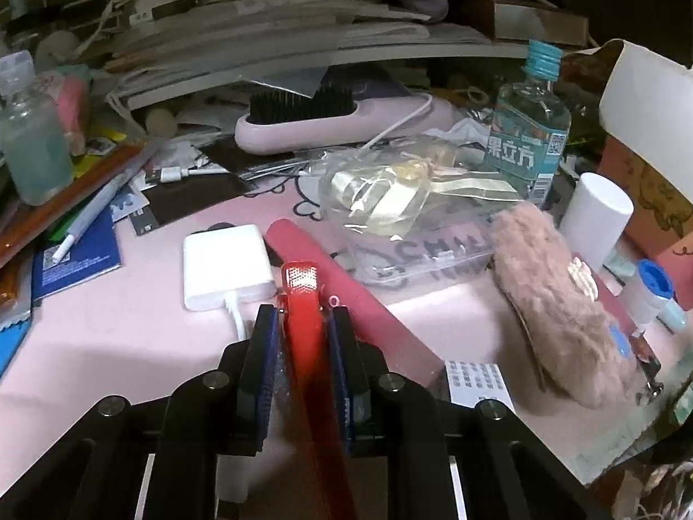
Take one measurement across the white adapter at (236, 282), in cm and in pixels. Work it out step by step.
Actual span ≈ 4.0 cm
Edges: (183, 290), (273, 278)
Span in pixels = √((273 - 183)² + (290 - 278)²) = 91 px
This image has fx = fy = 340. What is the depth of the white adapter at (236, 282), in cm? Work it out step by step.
Depth = focal length × actual span / span in pixels = 340 × 4.0 / 91 = 14.9 cm
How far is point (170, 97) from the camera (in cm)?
26.3
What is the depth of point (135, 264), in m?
0.166
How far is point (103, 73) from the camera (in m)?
0.266
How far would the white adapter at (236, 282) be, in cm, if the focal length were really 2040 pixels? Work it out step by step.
Depth = focal length × actual span / span in pixels = 2040 × 4.0 / 91 = 89.7 cm
